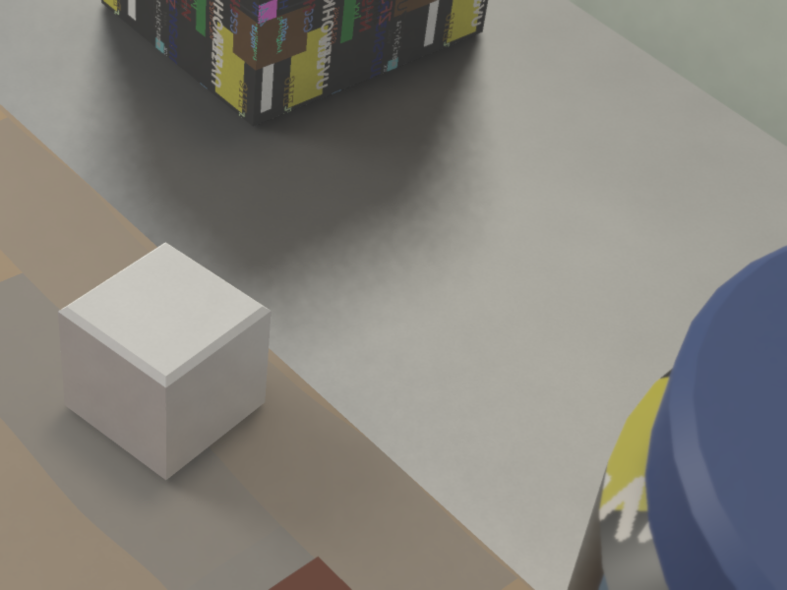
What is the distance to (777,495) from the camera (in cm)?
13.7

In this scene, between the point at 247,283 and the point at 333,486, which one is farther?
the point at 247,283

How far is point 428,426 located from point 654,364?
0.062m

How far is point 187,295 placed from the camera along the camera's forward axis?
0.303 m

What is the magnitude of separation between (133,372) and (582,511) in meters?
0.103

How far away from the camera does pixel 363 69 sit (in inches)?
16.73

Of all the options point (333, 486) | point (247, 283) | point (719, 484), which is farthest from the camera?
point (247, 283)

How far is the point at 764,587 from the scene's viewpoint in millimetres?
129

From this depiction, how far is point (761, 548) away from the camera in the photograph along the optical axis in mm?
132

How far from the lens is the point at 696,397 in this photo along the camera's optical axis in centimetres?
14.5

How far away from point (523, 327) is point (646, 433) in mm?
193

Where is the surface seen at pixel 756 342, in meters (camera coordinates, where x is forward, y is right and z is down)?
(0.152, 0.039, 0.005)

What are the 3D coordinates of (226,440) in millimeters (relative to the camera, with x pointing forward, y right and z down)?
(316, -37, 32)

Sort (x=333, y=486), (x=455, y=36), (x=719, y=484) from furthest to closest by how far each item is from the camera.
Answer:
(x=455, y=36) > (x=333, y=486) > (x=719, y=484)

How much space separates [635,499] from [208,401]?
0.525ft

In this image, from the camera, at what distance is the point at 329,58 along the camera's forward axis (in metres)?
0.411

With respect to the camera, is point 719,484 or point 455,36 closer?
point 719,484

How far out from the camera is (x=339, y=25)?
1.332 ft

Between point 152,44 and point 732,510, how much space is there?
1.075 ft

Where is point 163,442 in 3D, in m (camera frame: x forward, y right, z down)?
(0.297, -0.048, 0.031)

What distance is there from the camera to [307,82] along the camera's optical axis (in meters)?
0.411

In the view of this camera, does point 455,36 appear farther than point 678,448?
Yes

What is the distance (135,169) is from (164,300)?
0.311ft
